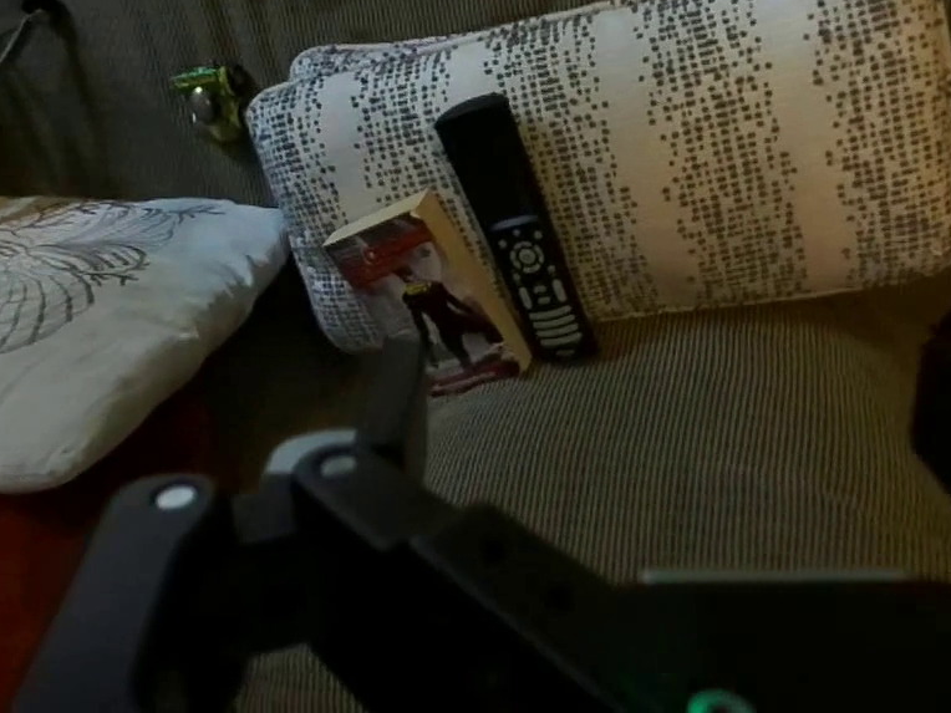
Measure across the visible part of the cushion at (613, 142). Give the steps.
True size ≈ 25.4 cm
Endpoints: (583, 7), (651, 314)
Apparent size = √((651 − 583)² + (314 − 7)²) = 314 px
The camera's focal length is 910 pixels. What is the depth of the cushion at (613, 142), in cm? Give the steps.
Distance from the camera = focal length × true size / apparent size = 910 × 25.4 / 314 = 73.6 cm
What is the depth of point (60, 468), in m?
0.649
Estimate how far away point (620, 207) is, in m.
0.702
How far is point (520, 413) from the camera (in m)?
0.735
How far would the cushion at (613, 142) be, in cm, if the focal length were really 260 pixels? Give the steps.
Distance from the camera = focal length × true size / apparent size = 260 × 25.4 / 314 = 21.0 cm
